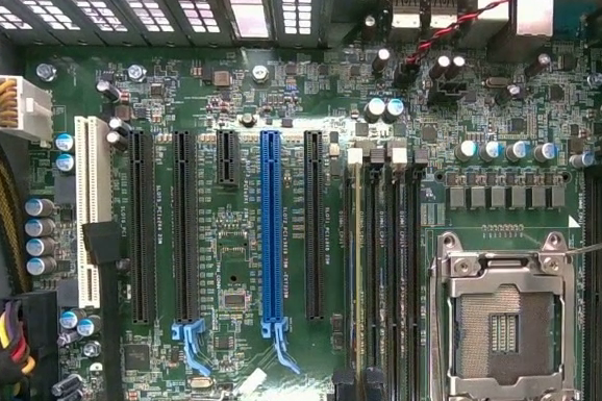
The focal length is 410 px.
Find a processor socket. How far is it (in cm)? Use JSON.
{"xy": [501, 327], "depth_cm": 20.6}
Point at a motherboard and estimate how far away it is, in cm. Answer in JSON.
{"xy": [325, 214], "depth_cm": 20.1}
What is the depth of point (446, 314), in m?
0.205
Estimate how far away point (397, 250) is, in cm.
20.2
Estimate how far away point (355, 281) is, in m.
0.197
